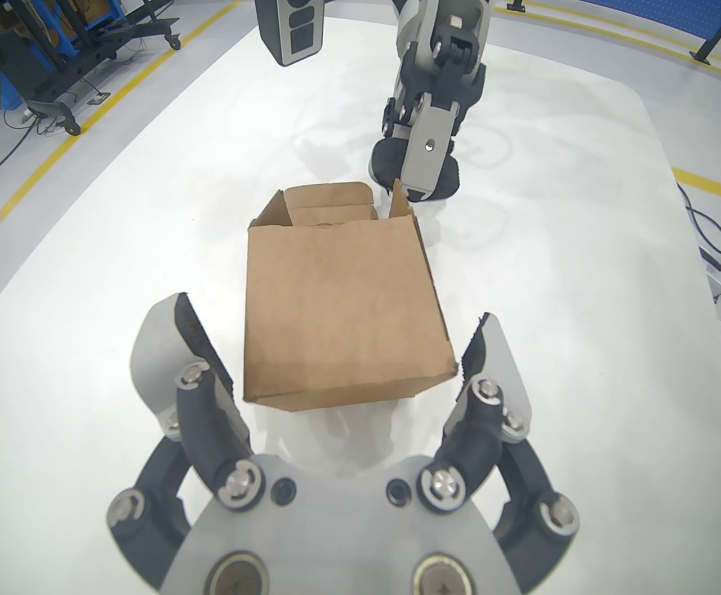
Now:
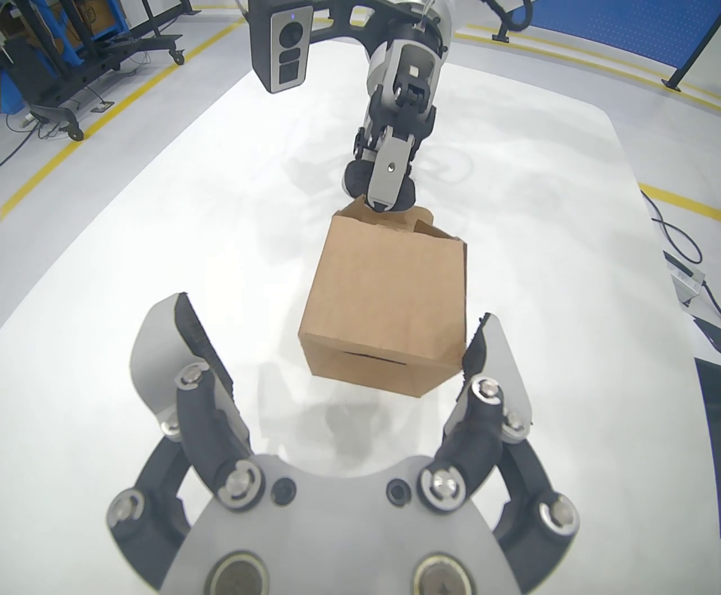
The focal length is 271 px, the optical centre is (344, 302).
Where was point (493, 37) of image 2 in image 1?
[508, 6]
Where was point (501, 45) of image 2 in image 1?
[517, 15]
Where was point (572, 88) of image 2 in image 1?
[594, 61]
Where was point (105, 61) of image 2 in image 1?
[100, 50]
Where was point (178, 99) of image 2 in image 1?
[174, 86]
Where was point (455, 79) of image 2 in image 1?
hidden
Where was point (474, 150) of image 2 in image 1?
[480, 142]
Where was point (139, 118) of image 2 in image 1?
[135, 108]
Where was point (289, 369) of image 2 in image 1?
hidden
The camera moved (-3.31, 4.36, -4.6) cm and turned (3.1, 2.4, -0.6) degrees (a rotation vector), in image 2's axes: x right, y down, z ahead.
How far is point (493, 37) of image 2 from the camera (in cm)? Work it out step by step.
Same point in image 1: (508, 6)
Lens distortion: too large to triangulate
Estimated depth ≈ 205.4 cm
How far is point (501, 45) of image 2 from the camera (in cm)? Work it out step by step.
Same point in image 1: (517, 15)
Lens distortion: too large to triangulate
Estimated depth ≈ 201.3 cm
